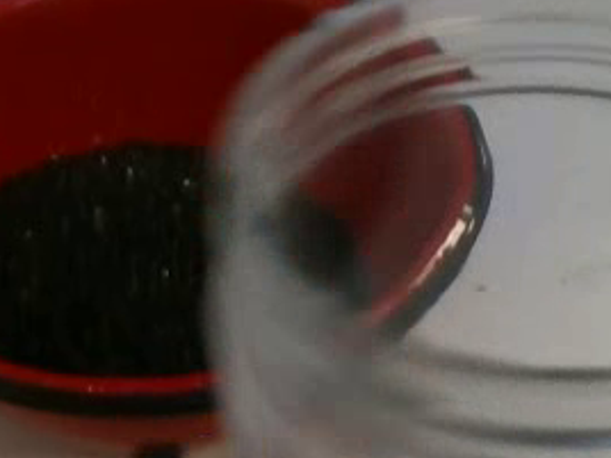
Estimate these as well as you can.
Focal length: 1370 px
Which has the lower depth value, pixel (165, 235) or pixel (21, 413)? Pixel (21, 413)
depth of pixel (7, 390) 26.9 cm
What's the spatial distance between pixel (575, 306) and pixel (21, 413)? 14.8 cm
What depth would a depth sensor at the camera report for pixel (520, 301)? 35.4 cm
